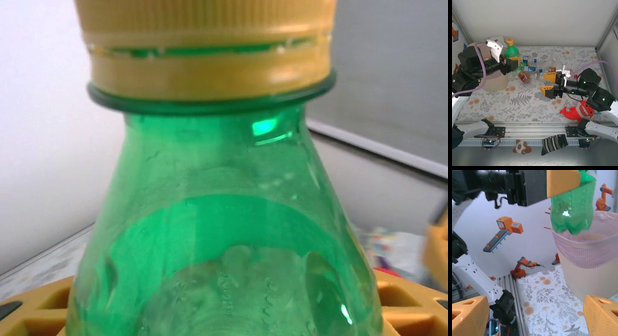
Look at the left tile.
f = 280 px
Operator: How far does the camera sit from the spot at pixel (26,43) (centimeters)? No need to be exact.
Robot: 50
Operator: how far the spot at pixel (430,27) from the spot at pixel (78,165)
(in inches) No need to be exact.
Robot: 34
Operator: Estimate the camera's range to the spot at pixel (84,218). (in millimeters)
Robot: 751
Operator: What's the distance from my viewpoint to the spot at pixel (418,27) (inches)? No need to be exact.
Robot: 24
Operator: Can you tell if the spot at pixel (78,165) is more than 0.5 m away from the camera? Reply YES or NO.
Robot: YES
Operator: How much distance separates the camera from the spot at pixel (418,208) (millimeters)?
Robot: 771
